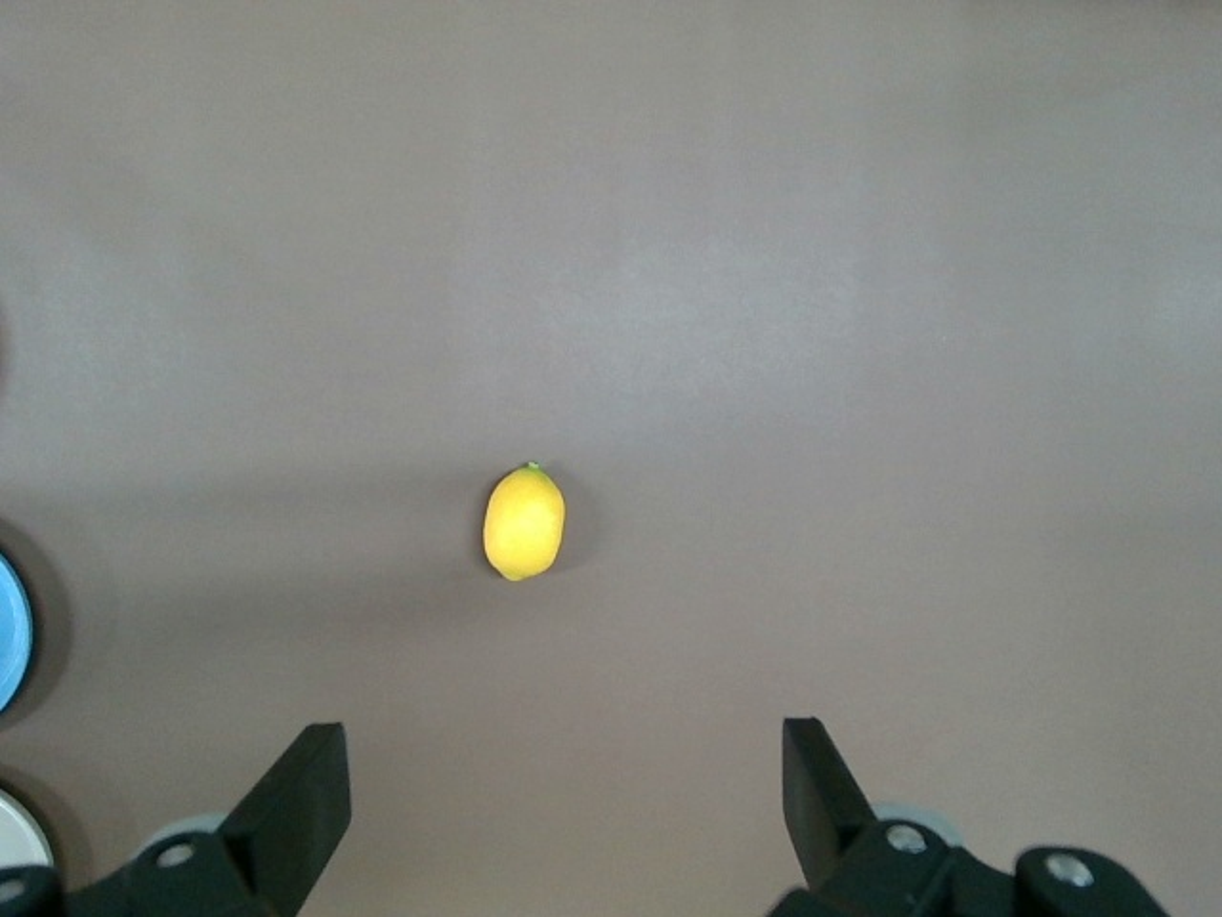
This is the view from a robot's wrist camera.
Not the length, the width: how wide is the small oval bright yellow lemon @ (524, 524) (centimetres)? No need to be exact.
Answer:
6 cm
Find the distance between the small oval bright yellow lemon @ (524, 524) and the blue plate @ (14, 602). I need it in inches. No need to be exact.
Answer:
16 in
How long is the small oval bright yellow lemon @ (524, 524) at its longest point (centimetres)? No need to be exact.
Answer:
9 cm
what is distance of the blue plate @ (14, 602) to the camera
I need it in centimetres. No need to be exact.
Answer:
56 cm
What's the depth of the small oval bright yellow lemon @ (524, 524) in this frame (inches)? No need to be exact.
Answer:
22 in
